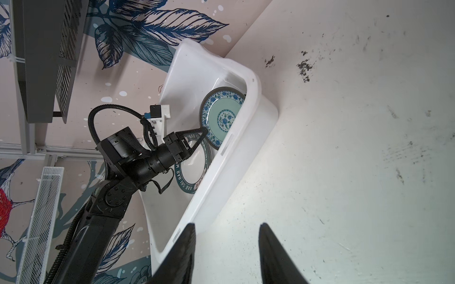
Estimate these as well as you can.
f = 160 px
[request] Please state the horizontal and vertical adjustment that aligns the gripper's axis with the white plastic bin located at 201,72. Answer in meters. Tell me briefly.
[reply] You'd move 0.069 m left and 0.041 m up.
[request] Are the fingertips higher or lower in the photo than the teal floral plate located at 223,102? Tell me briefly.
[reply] The fingertips are lower in the photo.
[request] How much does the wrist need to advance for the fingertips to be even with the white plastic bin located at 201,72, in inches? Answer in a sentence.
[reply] The white plastic bin located at 201,72 lies ahead of the gripper tips, along the gripper axis, by 17.4 in.
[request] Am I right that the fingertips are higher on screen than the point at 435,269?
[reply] Yes.
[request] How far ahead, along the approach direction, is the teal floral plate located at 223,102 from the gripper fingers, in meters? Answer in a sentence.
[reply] Depth-wise, along the approach, the teal floral plate located at 223,102 lies in front of the fingers by 0.327 m.
